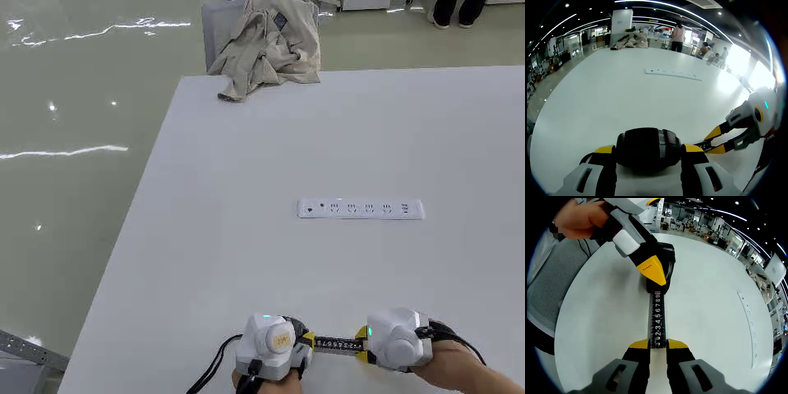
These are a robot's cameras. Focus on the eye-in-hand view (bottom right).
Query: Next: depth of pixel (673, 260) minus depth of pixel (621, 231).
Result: Roughly 59 mm.
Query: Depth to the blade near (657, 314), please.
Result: Depth: 136 mm.
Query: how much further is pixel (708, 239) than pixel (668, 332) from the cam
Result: The gap is 2825 mm.
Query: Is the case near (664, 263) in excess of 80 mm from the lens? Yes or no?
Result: Yes
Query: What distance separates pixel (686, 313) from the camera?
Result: 156 mm.
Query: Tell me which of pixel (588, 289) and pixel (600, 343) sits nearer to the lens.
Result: Pixel (600, 343).
